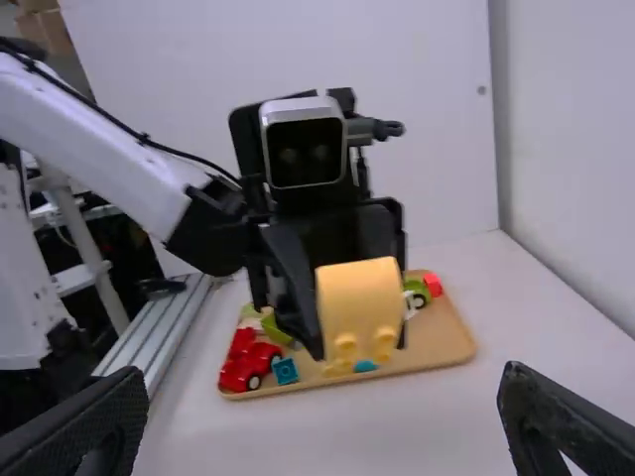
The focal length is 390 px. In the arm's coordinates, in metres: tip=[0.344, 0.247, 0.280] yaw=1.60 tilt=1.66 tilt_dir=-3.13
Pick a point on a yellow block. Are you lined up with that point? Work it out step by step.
Yellow block: pixel (360, 293)
Going straight down, the gripper lands: below the picture
Offset right in the picture: about 0.014 m
Offset up in the picture: about 0.056 m
Picture right, in the arm's axes = (cos(yaw), sin(yaw)) = (cos(1.60), sin(1.60)) = (-0.029, 1.000)
Picture up, in the arm's axes = (-sin(yaw), cos(yaw)) = (-1.000, -0.029)
Move = offset right * picture right + offset up * picture up = 0.014 * (-0.029, 1.000) + 0.056 * (-1.000, -0.029) = (-0.056, 0.012) m
Goal = tip + move = (0.344, 0.247) + (-0.056, 0.012) = (0.288, 0.259) m
Length of the move = sqrt((-0.056)^2 + 0.012^2) = 0.057 m
Lined up (within 0.02 m)? 0.057 >= 0.02, so no
